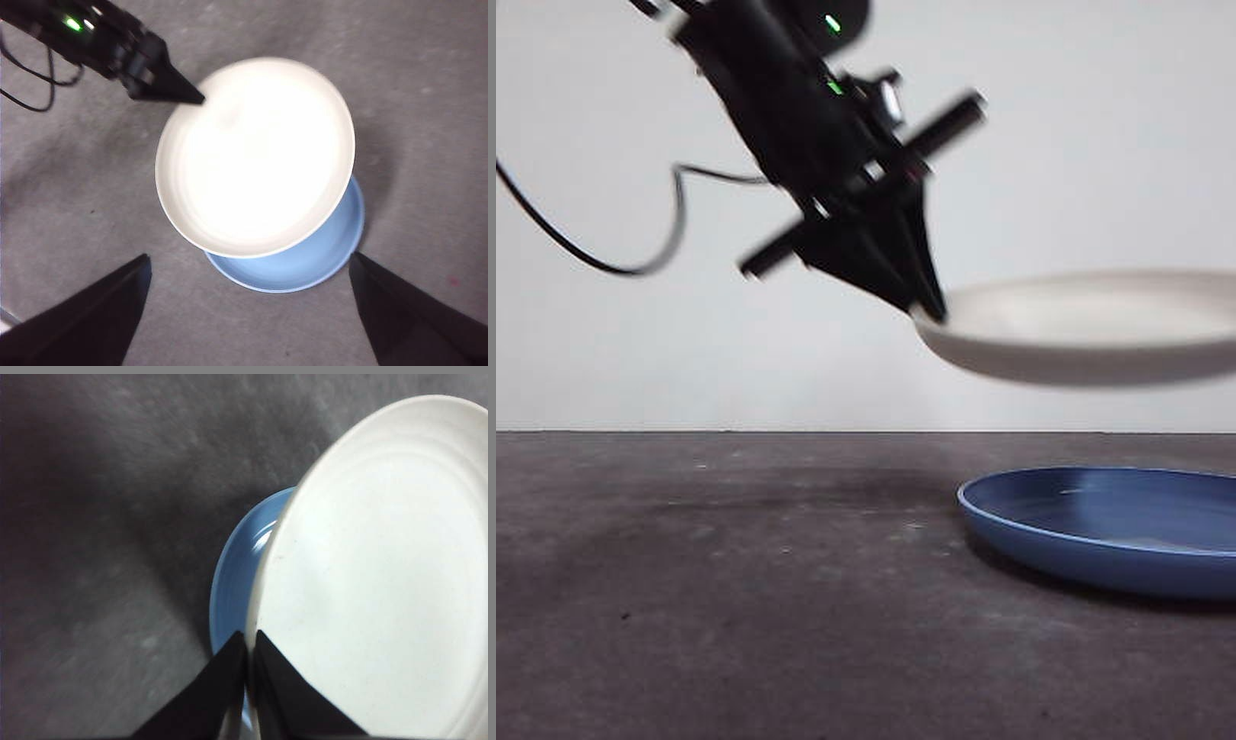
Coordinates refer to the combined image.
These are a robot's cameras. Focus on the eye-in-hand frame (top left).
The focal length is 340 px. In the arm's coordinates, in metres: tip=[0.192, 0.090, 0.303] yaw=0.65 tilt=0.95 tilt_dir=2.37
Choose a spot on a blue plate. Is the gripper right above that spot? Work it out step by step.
Blue plate: at (305, 260)
Where the gripper would land: (300, 354)
Error right in the picture ≈ 0.013 m
Error up in the picture ≈ 0.096 m
Picture right, in the arm's axes = (cos(yaw), sin(yaw)) = (cos(0.65), sin(0.65)) = (0.796, 0.605)
Picture up, in the arm's axes = (-sin(yaw), cos(yaw)) = (-0.605, 0.796)
Move = error right × picture right + error up × picture up = 0.013 × (0.796, 0.605) + 0.096 × (-0.605, 0.796) = (-0.048, 0.084) m
Goal = tip + move = (0.192, 0.090) + (-0.048, 0.084) = (0.144, 0.174) m
Distance to move = √((-0.048)² + 0.084²) = 0.097 m
Lined up (within 0.02 m)? 0.097 ≥ 0.02, so no
